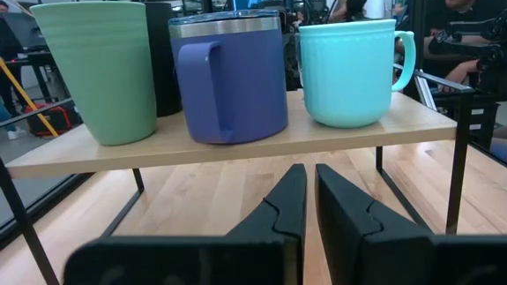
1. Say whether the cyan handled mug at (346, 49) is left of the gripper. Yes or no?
No
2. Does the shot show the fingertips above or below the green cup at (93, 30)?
Below
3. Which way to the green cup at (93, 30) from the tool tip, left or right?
Left
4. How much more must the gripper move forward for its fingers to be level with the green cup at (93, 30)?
14.2cm
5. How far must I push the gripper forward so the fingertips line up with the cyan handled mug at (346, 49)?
14.0cm
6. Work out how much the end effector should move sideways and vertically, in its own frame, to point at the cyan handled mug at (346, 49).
Right: 3.9cm / up: 3.7cm
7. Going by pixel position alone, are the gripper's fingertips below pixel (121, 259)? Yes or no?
No
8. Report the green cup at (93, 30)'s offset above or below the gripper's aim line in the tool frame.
Up: 5.2cm
